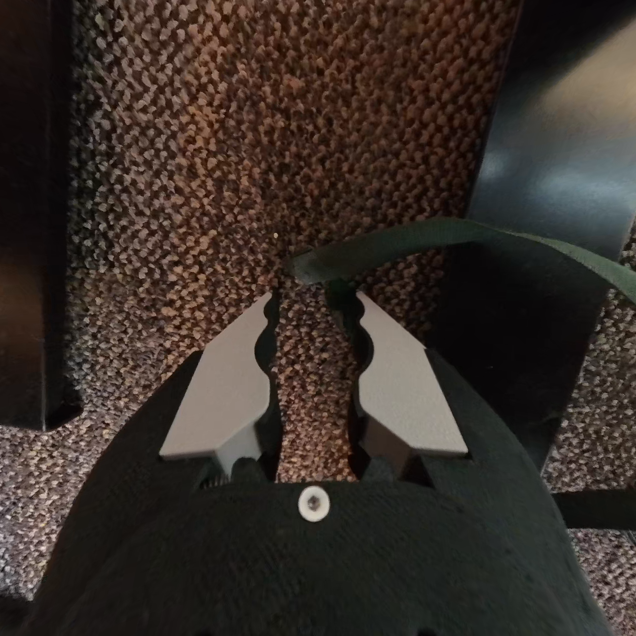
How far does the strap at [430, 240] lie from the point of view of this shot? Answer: Roughly 5 inches.
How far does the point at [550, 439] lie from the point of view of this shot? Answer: Roughly 5 inches.
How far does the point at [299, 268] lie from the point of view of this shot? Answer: Roughly 6 inches.
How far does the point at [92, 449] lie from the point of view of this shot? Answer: Roughly 7 inches.
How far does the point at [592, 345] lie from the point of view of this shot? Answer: Roughly 6 inches.
